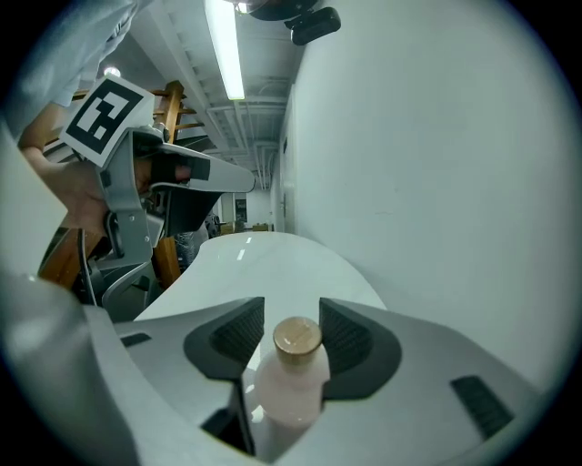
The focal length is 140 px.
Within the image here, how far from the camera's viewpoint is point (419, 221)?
175mm
